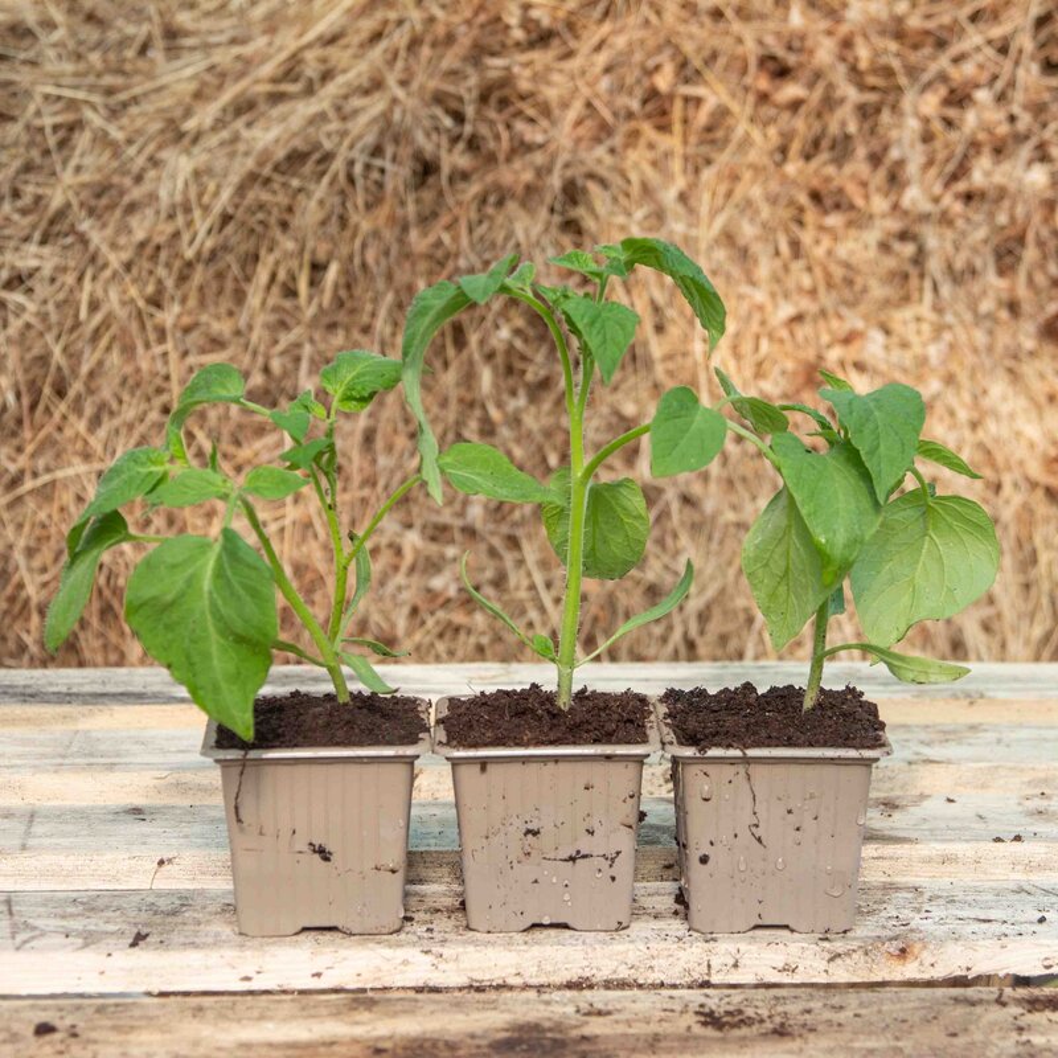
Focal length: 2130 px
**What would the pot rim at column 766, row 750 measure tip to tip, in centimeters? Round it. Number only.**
9

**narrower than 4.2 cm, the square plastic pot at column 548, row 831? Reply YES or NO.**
NO

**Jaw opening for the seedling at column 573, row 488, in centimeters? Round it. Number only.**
12

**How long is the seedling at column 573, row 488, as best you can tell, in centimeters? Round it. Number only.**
18

